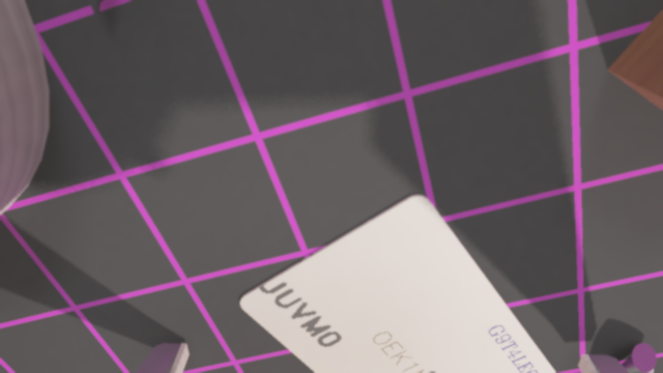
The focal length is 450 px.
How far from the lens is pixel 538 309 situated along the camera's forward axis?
4.51 inches

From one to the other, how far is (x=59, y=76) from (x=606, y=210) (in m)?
0.12

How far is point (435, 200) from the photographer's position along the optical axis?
98mm

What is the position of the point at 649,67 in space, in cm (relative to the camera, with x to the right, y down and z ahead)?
(5.3, -2.0, 7.5)

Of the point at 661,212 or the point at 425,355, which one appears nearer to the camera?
the point at 661,212

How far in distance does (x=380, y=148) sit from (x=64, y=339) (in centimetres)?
9.9

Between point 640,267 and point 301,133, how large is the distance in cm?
8.7

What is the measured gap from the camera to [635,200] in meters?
0.10

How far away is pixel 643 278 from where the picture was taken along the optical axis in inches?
4.30

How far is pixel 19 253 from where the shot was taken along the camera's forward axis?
10.5 centimetres

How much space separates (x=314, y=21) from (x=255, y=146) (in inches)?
1.08

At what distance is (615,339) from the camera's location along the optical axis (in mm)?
120

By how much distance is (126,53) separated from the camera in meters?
0.08

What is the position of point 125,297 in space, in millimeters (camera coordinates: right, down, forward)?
(-51, 28, 112)

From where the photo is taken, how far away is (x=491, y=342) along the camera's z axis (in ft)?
0.39

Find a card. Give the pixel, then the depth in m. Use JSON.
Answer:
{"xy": [395, 304], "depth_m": 0.112}

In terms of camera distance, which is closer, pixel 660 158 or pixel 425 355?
pixel 660 158
